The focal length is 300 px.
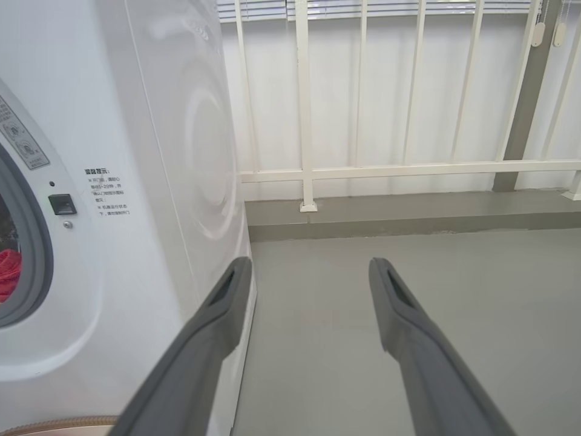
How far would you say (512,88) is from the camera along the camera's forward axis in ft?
3.350

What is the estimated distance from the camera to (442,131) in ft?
3.585

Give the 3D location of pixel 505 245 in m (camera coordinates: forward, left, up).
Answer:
(0.948, -0.712, -0.091)

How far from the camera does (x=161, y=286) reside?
31.8 centimetres

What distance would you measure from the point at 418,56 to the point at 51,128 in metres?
1.032

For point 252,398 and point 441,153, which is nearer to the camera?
point 252,398

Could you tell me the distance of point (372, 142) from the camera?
1.117 meters

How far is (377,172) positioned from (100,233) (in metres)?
0.939

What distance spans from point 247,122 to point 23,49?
867mm

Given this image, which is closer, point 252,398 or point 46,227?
point 46,227

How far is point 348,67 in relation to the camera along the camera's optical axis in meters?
1.011

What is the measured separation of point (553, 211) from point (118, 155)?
132.4 centimetres

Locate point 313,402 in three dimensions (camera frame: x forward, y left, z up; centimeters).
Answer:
(54.7, -4.4, -34.3)

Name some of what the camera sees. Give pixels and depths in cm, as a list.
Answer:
- pale railing [403, 169]: 106.0 cm

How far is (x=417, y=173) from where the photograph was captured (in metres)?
1.071

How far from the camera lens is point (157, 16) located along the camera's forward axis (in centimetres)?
29.6

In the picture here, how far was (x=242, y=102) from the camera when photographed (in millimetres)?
1039

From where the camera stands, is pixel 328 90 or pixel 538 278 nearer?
pixel 538 278
